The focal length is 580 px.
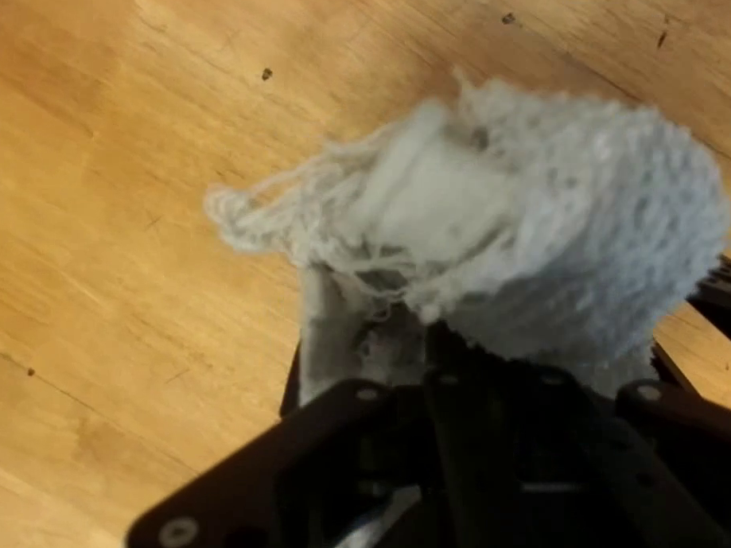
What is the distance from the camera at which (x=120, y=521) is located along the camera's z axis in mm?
381

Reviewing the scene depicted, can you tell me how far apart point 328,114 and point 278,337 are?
0.123 meters

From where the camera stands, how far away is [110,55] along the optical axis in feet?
0.959

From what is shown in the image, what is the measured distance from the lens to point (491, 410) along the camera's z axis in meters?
0.109

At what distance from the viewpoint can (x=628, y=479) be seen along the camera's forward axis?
89mm

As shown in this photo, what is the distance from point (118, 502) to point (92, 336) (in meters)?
0.115

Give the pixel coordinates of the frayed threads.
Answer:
(320, 196)

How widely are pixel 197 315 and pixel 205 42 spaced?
0.144 m

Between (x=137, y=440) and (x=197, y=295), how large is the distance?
0.355 ft

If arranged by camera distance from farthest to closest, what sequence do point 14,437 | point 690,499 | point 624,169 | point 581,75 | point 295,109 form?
point 14,437, point 295,109, point 581,75, point 624,169, point 690,499

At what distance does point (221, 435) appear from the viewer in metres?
0.349

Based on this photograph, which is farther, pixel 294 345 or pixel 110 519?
pixel 110 519

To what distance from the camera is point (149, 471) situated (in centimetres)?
36.5

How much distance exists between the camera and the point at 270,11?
274mm

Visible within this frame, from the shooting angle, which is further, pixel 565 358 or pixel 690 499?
pixel 565 358

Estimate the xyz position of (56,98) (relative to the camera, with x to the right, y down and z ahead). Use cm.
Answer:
(-16.1, -9.2, 30.4)

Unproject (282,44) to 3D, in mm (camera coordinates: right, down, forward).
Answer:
(-39, -109, 278)

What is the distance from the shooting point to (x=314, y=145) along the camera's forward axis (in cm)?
29.0
